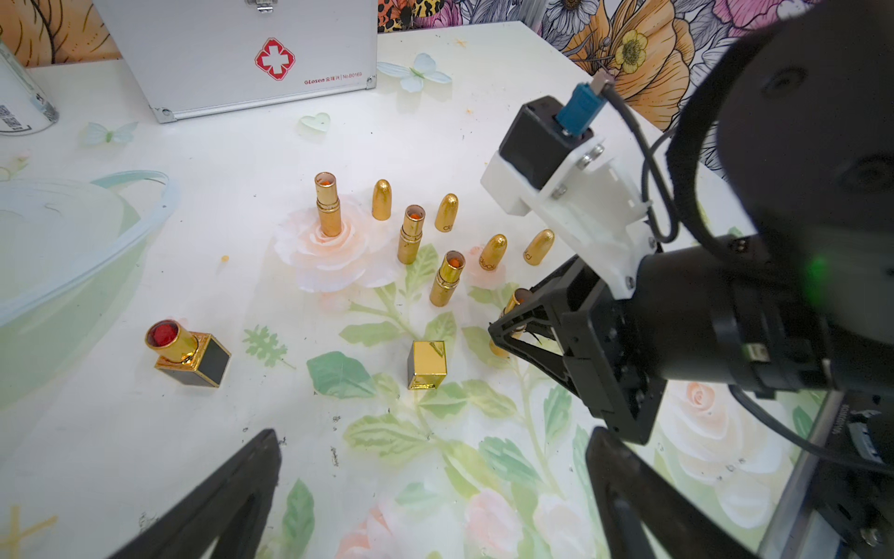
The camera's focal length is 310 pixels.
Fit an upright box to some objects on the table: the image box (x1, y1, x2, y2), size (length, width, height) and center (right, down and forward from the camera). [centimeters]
1. gold square lipstick cap: [145, 320, 231, 388]; [2.6, 2.5, 6.2]; [-15.9, 4.7, 19.5] cm
2. gold square lipstick cap: [407, 341, 447, 390]; [2.5, 2.1, 3.8]; [-1.7, 6.2, 23.6] cm
3. gold bullet-shaped cap: [479, 234, 508, 271]; [1.9, 1.3, 3.6]; [4.4, -2.2, 30.6] cm
4. gold bullet-shaped cap: [372, 179, 392, 221]; [1.4, 1.4, 3.7]; [-6.4, -7.1, 30.8] cm
5. gold bullet-shaped cap: [435, 193, 458, 232]; [1.5, 1.4, 3.6]; [0.0, -6.1, 31.8] cm

